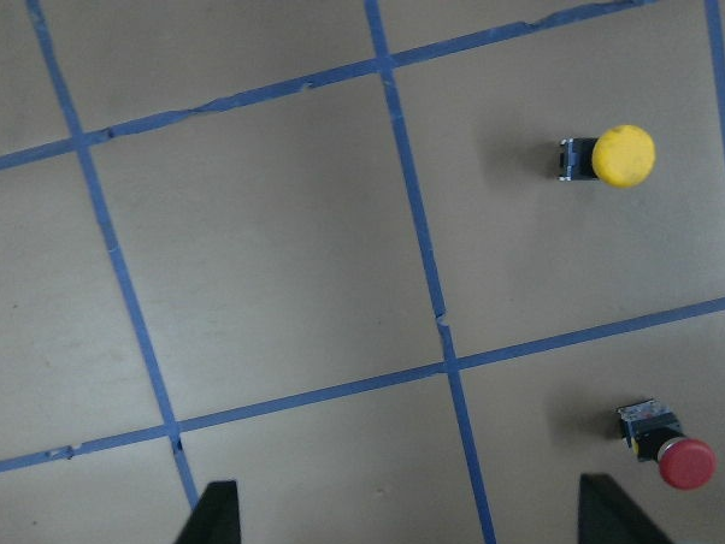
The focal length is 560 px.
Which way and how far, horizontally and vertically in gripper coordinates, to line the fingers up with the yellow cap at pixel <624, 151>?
5.9 inches to the right / 4.8 inches up
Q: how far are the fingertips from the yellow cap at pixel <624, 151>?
11.0 inches
